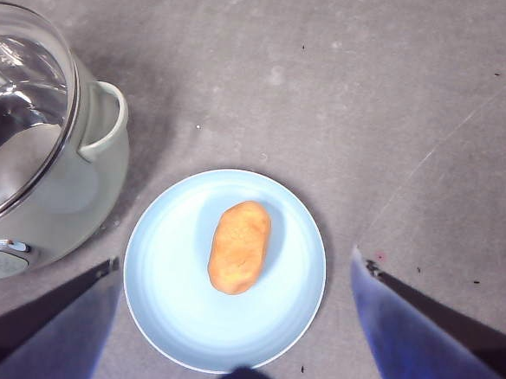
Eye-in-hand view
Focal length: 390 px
### Which way should the gripper move sideways to bump into the lid, right or left, from the camera's view?
A. left
B. right
A.

### To approach the lid from the side away from the potato, do I come in from the right or left, in the camera view?
A. right
B. left
B.

### Cropping away the upper part of the picture bit by bit, which of the potato or the lid is the last to remain?
A. the lid
B. the potato
B.

### With scissors working down from the picture's top, which of the lid or the potato do they reach first?
A. the lid
B. the potato
A.

